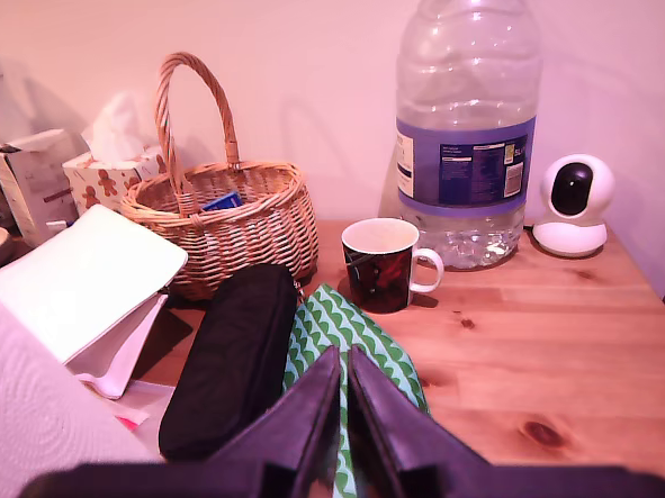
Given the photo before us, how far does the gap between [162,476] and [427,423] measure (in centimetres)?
5.0

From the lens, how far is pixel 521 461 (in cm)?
37.1

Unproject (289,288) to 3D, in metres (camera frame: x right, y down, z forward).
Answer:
(-0.041, 0.038, 0.493)

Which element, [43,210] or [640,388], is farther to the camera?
[43,210]

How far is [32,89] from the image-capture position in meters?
0.75

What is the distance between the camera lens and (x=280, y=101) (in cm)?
69.8

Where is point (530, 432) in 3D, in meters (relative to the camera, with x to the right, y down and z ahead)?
(0.153, 0.142, 0.393)

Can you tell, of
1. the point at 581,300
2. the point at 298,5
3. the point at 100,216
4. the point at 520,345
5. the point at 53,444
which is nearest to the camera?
the point at 53,444

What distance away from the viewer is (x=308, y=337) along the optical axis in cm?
45.3

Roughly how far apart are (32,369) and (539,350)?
413 mm

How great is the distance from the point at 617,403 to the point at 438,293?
0.21 meters

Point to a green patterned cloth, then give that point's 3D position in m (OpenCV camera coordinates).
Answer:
[350,329], at (0.016, 0.070, 0.439)

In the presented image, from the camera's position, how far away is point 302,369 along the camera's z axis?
0.43 m

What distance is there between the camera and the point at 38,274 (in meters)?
0.53

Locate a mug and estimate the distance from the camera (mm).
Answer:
(382, 264), 509 mm

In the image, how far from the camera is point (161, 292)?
1.582ft

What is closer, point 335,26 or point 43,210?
point 335,26

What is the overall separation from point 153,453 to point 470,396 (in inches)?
10.28

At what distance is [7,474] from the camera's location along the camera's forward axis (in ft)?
0.68
